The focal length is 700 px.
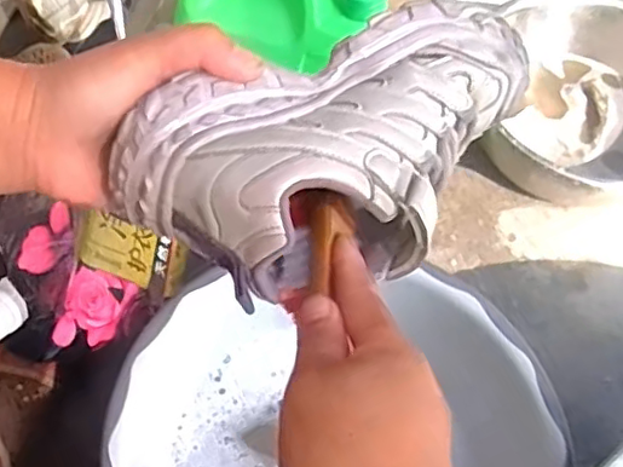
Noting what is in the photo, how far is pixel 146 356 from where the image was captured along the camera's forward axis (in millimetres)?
648

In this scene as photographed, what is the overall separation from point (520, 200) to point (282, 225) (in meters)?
0.625

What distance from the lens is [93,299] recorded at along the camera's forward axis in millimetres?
579

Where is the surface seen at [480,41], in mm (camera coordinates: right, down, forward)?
(89, -101, 384)

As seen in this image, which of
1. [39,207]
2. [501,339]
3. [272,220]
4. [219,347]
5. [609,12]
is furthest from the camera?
[609,12]

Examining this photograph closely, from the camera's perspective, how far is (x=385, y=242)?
37.2 cm

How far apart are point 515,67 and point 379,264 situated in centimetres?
13.4

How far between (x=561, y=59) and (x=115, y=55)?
754 millimetres

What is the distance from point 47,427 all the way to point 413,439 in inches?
20.16

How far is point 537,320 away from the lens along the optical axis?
78.0 centimetres

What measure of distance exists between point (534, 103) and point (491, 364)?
42.4cm

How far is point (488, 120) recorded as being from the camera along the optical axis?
39.8 centimetres

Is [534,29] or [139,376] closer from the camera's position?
[139,376]

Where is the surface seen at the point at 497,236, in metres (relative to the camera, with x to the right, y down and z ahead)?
(0.213, 0.004, 0.831)

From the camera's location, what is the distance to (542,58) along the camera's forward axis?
934mm

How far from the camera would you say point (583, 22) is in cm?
89.7

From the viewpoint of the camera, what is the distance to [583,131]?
2.901 ft

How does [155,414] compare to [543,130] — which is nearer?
[155,414]

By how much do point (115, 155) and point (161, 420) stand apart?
0.377 meters

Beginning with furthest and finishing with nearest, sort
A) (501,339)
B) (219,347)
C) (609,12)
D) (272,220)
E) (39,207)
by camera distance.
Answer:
(609,12) > (219,347) > (501,339) > (39,207) > (272,220)

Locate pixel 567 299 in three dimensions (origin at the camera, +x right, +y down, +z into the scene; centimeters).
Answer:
(28.1, 7.3, 79.9)

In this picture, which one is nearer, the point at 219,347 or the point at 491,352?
the point at 491,352

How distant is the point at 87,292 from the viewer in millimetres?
577
